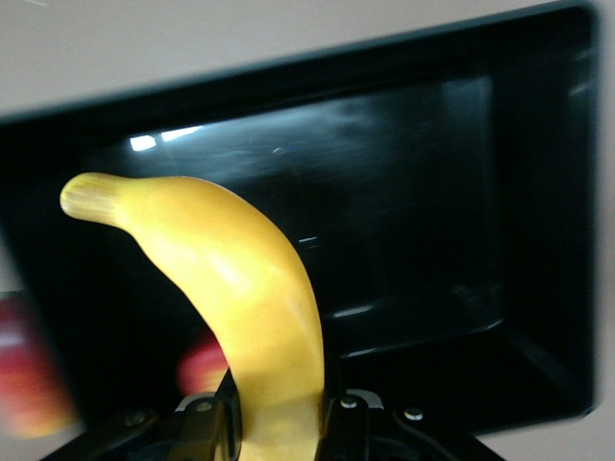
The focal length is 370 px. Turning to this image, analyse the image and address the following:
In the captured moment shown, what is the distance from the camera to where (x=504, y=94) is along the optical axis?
10.42 inches

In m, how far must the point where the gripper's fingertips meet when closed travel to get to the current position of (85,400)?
0.158

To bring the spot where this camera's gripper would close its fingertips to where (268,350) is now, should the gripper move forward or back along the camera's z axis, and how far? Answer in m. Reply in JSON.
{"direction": "back", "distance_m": 0.042}

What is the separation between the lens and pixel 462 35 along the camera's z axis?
0.200 meters

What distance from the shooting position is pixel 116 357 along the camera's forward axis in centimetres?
27.6

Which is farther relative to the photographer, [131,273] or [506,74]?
[131,273]

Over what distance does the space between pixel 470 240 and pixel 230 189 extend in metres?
0.199

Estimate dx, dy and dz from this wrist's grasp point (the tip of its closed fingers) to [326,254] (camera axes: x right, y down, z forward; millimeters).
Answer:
(23, -46, 141)

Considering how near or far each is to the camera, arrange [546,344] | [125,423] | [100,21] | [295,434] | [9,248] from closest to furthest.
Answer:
1. [125,423]
2. [295,434]
3. [9,248]
4. [100,21]
5. [546,344]

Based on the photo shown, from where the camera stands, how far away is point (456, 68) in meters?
0.270

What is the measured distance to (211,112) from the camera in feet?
0.885

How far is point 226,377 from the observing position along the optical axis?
0.452ft

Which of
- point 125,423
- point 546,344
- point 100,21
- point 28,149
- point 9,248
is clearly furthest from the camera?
point 546,344

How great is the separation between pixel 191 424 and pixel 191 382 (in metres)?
0.208

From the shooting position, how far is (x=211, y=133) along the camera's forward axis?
277mm

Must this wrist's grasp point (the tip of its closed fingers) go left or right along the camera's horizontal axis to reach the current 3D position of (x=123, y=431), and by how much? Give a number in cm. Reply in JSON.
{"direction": "left", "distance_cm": 4.2}

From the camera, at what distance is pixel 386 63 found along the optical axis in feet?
0.768

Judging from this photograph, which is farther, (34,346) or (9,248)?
(34,346)

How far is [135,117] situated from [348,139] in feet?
0.495

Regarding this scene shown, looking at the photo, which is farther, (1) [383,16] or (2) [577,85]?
(1) [383,16]

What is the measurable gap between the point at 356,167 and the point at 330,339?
14.9cm

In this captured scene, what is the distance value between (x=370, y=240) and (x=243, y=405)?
0.645ft

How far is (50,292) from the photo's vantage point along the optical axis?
225 mm

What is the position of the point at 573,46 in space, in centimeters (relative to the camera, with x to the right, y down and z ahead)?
(14.7, -10.6, 20.7)

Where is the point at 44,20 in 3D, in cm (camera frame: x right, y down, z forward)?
(-18.2, -14.6, 25.3)

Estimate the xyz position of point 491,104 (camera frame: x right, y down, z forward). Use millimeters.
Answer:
(136, -98, 278)

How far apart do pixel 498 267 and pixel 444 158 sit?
10.6 centimetres
